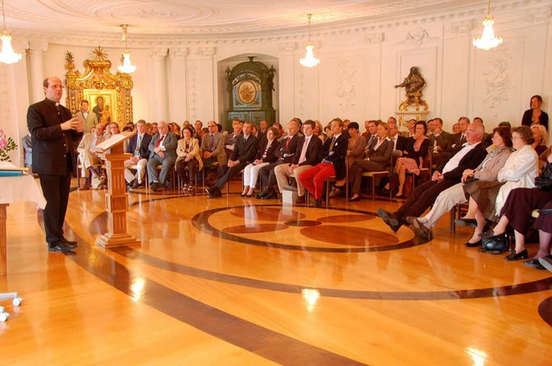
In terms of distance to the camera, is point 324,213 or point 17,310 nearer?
point 17,310

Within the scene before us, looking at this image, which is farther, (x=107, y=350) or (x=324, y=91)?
(x=324, y=91)

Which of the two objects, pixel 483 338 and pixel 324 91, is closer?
pixel 483 338

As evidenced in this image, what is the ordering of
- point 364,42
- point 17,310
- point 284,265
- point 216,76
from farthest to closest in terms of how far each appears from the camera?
point 216,76
point 364,42
point 284,265
point 17,310

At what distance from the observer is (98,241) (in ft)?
18.0

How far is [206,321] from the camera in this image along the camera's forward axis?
131 inches

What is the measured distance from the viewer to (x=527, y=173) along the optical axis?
4.99 m

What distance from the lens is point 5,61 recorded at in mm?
9984

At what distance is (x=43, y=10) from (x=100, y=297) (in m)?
8.95

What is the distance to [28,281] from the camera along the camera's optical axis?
419 cm

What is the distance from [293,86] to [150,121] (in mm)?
4164

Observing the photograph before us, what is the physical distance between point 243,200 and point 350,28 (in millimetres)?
5820

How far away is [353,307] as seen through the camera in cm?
358

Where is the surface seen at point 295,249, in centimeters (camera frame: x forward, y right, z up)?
(527, 19, -65)

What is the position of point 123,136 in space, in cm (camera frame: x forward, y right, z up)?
(532, -150, 46)

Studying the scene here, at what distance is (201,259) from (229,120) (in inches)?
391

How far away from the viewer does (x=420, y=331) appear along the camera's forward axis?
316 cm

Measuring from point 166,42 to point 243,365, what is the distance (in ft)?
42.0

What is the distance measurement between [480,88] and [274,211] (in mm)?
5433

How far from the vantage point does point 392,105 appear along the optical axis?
11906 millimetres

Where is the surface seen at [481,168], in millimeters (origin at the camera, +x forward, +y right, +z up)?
(5590, 2132, 147)

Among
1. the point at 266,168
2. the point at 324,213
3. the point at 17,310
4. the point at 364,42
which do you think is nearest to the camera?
the point at 17,310

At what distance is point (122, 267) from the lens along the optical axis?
4621 mm
